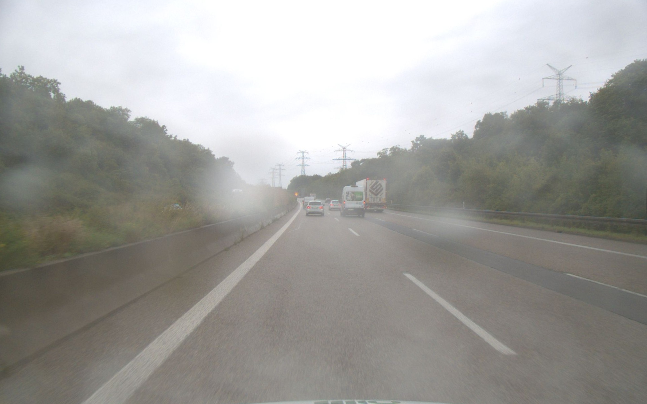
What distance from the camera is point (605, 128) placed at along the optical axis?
7676cm

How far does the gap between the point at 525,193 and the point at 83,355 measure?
42265 millimetres

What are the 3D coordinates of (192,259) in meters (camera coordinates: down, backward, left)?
(1.27, -12.00, 3.00)

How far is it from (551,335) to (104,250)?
577cm

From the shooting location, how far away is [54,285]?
5811 millimetres

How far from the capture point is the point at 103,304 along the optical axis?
6.92 metres

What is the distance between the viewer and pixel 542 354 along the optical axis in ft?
18.0

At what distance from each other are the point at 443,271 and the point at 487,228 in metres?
19.0

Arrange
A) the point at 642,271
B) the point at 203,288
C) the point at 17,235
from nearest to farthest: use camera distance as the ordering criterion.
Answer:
the point at 17,235, the point at 203,288, the point at 642,271

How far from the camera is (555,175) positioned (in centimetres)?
3931

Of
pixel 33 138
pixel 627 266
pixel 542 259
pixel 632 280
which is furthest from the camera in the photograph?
pixel 33 138

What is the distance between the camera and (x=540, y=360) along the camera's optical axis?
528 cm

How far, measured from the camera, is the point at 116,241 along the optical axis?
26.8 feet

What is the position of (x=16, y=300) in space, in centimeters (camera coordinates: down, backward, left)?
(91, -513, 295)

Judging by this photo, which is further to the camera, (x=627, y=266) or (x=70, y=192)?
(x=70, y=192)

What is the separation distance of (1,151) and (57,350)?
241ft

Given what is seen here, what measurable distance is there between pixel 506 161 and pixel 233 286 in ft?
161

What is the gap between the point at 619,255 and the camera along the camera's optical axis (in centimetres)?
1560

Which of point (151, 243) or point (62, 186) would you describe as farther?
point (62, 186)

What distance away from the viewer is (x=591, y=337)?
6.20 m

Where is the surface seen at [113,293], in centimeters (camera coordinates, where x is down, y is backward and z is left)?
(122, -738, 292)

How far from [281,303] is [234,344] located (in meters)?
2.26

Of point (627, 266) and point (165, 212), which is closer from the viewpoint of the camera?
point (165, 212)
